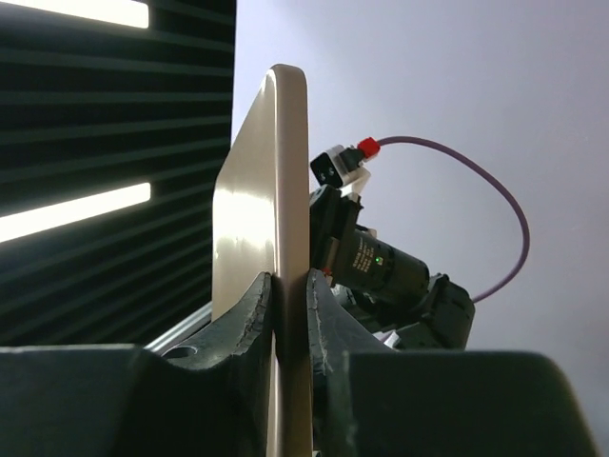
(1) Say whether the spot at pixel (379, 225) is located less than 40 inches from the camera that shot this. Yes or no?
Solution: yes
(2) Of the spot at pixel (568, 322) and the spot at pixel (246, 213), which one is farther from the camera?
Solution: the spot at pixel (568, 322)
(3) Hey, which is nearer the camera, the spot at pixel (281, 40) or the spot at pixel (531, 192)?
Solution: the spot at pixel (531, 192)
(4) Can you tell how far the spot at pixel (462, 242) is from the camera?
Solution: 27.7 inches
(5) What's the distance between the spot at pixel (281, 40) and the spot at pixel (568, 322)?
Solution: 29.4 inches
(6) How far away from the viewer does the spot at pixel (527, 315) sit?
Solution: 27.5 inches
